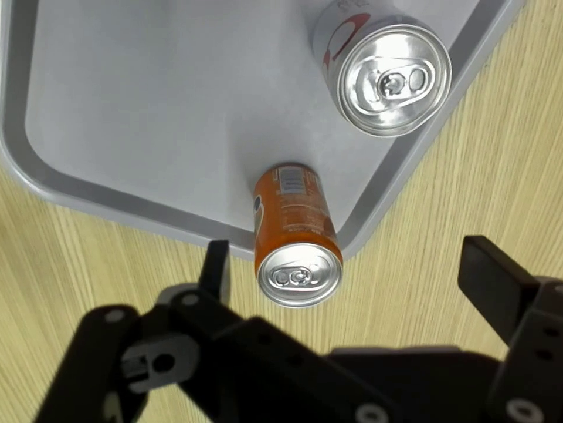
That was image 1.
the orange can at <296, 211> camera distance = 11.2 in
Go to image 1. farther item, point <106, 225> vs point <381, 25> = Point <106, 225>
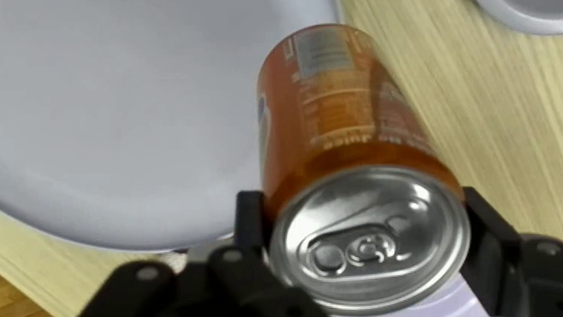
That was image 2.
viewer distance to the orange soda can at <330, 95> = 6.6 in
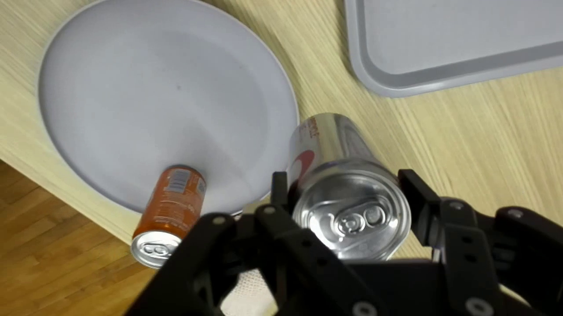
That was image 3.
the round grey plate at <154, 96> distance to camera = 13.1 in
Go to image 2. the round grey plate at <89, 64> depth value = 12.2 in
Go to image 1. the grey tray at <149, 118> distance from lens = 12.4 in
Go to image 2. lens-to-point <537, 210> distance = 15.0 in
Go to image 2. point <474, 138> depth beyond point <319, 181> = 8.2 in
